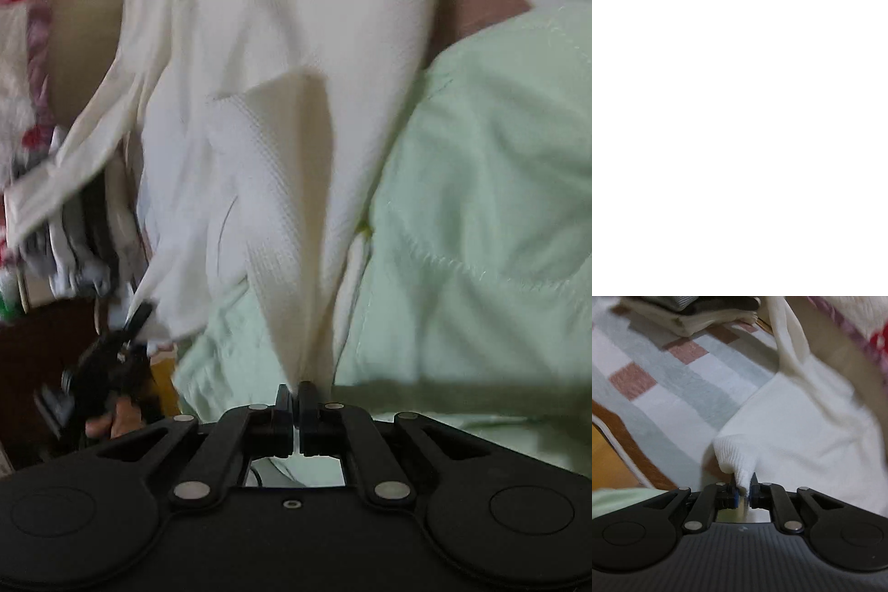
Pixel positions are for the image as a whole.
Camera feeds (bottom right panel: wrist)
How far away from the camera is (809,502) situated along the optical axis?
0.262ft

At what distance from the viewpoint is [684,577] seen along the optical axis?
36mm

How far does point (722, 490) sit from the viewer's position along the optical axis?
11.1 cm

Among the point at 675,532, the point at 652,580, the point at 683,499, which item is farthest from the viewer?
the point at 683,499

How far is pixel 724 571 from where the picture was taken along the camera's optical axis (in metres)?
0.040

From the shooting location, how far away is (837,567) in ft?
0.121

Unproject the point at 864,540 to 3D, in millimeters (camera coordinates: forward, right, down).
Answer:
(44, 49, 37)

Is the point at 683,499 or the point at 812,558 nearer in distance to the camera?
the point at 812,558

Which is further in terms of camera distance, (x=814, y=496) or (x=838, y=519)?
(x=814, y=496)

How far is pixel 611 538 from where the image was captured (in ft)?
0.147

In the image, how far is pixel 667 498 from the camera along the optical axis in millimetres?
87

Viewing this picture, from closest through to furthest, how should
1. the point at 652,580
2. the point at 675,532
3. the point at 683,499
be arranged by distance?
the point at 652,580 < the point at 675,532 < the point at 683,499

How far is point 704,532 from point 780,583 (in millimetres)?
36

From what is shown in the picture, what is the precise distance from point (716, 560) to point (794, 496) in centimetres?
6.6

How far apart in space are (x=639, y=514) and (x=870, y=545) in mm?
99

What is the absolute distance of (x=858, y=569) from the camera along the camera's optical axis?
32 mm

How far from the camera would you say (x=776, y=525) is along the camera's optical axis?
6.4 cm

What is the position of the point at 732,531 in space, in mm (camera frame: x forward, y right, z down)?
(61, -3, 34)

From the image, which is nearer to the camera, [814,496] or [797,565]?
[797,565]

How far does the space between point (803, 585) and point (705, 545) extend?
3.6 cm

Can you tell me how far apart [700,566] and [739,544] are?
17mm

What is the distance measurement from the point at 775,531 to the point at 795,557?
0.016 meters

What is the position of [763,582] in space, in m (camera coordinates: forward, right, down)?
(0.036, 0.007, 0.039)
